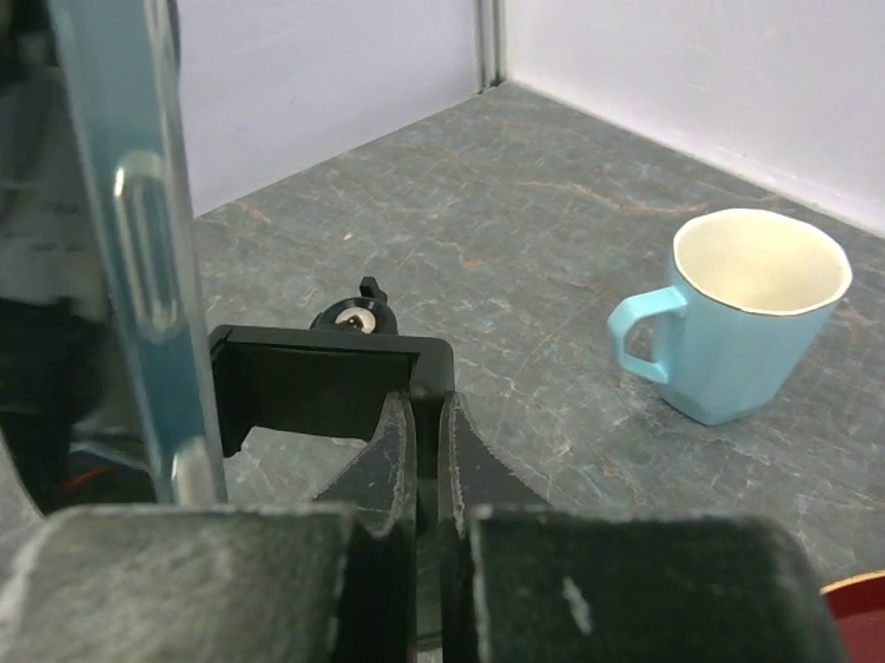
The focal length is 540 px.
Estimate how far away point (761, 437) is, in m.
0.33
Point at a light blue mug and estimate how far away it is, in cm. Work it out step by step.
Location: (761, 276)
Edges: (661, 395), (799, 221)
Size in the image = √((799 − 661)² + (395 − 221)²) = 222 px
Physical size ≈ 12.2 cm
Distance from the camera = focal length × physical size ÷ size in the image = 540 × 12.2 ÷ 222 = 29.7 cm
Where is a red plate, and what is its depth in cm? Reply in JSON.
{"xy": [855, 600], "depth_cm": 24.6}
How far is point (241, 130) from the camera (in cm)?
61.8
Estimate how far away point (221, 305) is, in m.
0.46
